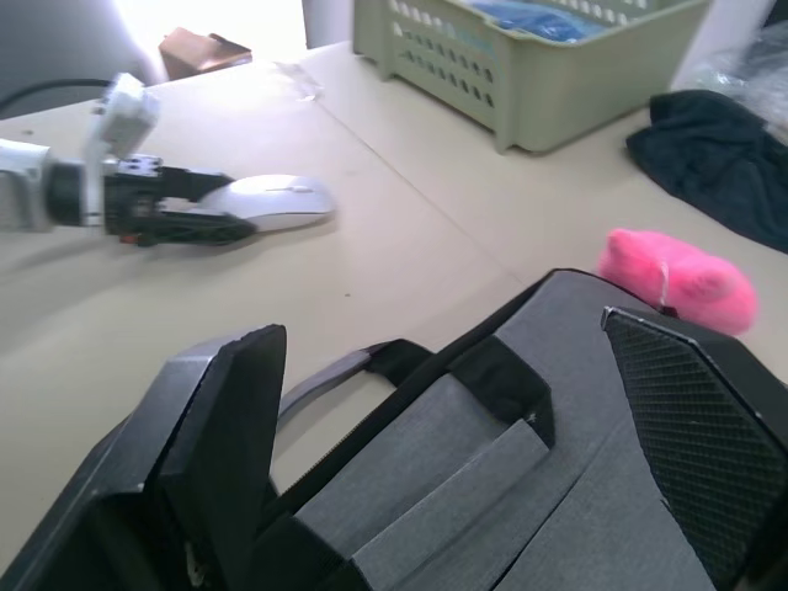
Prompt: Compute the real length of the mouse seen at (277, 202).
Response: About 11.0 cm.

